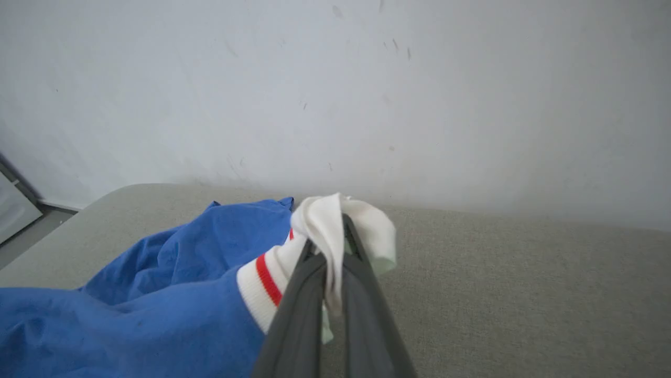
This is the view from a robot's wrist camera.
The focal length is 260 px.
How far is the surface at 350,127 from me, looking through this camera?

Approximately 45.2 cm.

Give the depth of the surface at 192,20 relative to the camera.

Approximately 42.9 cm.

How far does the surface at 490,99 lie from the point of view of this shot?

Approximately 35.0 cm.

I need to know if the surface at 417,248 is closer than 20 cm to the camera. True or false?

False.

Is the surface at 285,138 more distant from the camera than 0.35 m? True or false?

True.

